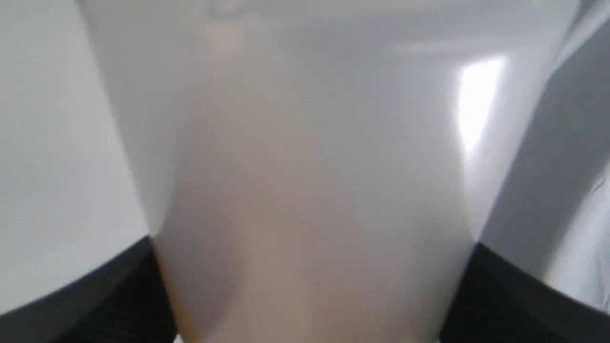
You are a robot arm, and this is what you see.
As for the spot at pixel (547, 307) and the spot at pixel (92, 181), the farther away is the spot at pixel (92, 181).
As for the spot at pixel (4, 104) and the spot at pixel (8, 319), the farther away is the spot at pixel (4, 104).
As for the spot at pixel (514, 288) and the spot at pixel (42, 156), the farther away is the spot at pixel (42, 156).
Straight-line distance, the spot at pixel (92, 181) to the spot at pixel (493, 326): 27.0 cm.
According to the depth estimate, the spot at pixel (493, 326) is 8.2 cm from the camera.
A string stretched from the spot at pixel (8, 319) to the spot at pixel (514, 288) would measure 8.7 cm.
